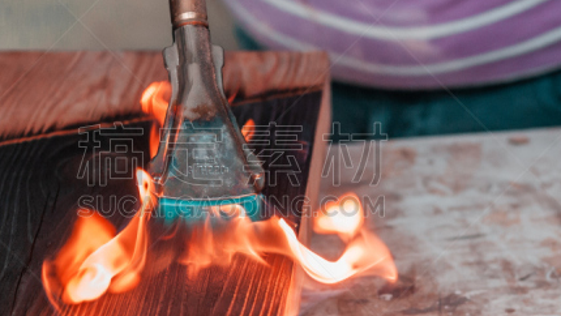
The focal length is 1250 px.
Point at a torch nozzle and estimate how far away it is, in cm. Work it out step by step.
Pixel: (202, 136)
Opposite edges: (187, 26), (212, 206)
Span in pixels = sqrt((212 - 187)^2 + (206 - 26)^2) = 182 px
Physical span ≈ 9.4 cm
Distance = focal length * physical span / span in pixels = 1250 * 9.4 / 182 = 64.6 cm
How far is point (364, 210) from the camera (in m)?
0.749
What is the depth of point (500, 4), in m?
0.846
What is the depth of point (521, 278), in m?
0.673
